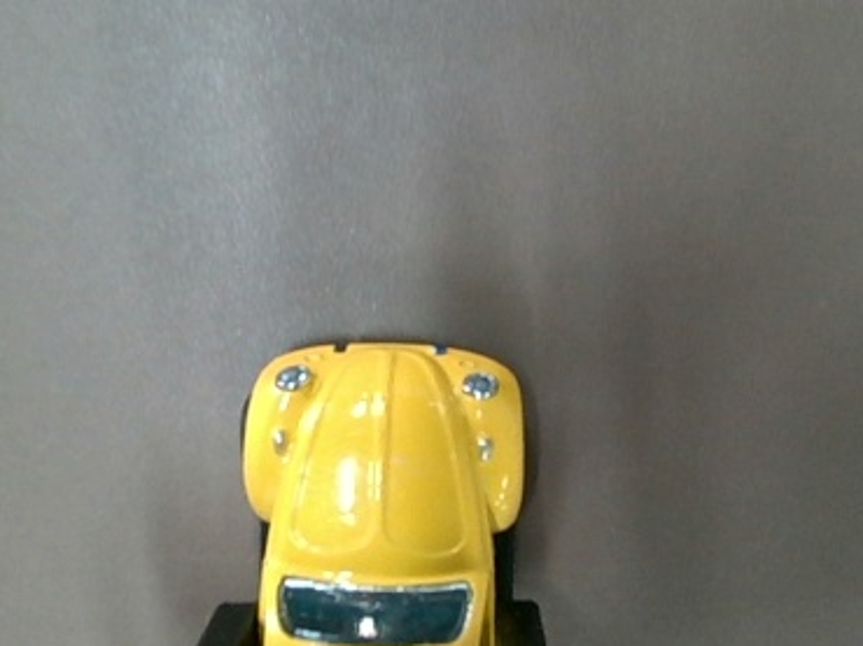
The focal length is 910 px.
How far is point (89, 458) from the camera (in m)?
0.165
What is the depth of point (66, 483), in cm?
16.5
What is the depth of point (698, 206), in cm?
15.8
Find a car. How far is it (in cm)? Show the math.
Position in the image: (379, 605)
Endpoints: (260, 600), (495, 600)
Apparent size = 495 - 260 = 235 px
Real size ≈ 3.6 cm
Depth = focal length × real size / apparent size = 910 × 3.6 / 235 = 13.9 cm
